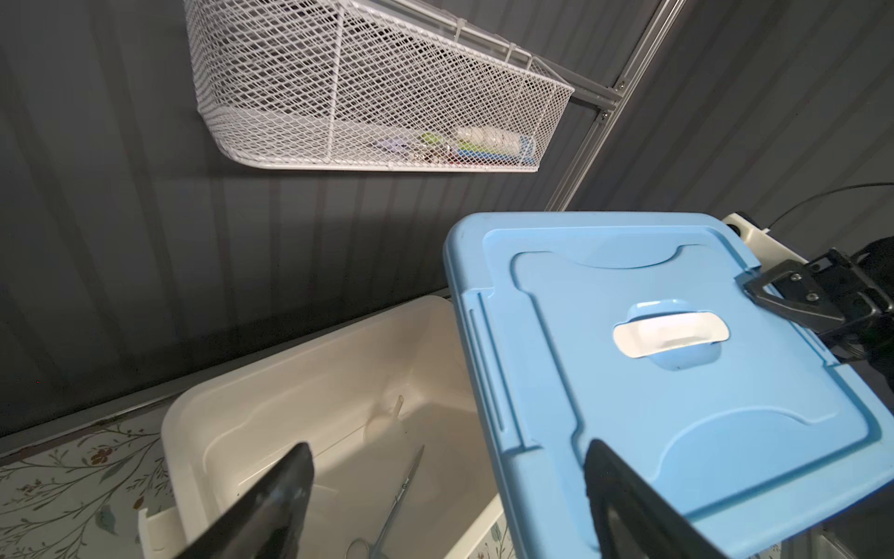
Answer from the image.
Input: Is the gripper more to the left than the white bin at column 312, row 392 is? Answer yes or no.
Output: no
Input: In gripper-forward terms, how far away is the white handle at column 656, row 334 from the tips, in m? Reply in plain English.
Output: The remaining forward travel before the fingers are even with the white handle at column 656, row 334 is 0.131 m.
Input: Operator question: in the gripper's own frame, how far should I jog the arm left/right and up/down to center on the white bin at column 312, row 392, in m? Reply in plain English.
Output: The sideways and vertical offset from the gripper's axis to the white bin at column 312, row 392 is 0.158 m to the left and 0.194 m down.
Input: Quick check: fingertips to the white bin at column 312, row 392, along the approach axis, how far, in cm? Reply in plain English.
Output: The approach depth from the fingertips to the white bin at column 312, row 392 is about 21.9 cm.
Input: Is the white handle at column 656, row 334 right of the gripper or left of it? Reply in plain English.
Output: To bring the tool in line with the white handle at column 656, row 334, nudge it right.
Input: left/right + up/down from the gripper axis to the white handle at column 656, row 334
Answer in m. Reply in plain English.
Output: In the end effector's frame, pointing the fingers straight at the white handle at column 656, row 334 calls for a shift of 0.161 m to the right and 0.054 m down.
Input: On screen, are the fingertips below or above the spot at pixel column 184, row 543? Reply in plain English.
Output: The fingertips appear above the spot at pixel column 184, row 543 in the 2D image.
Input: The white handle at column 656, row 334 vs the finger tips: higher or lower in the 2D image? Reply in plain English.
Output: The white handle at column 656, row 334 is higher in the 2D image.
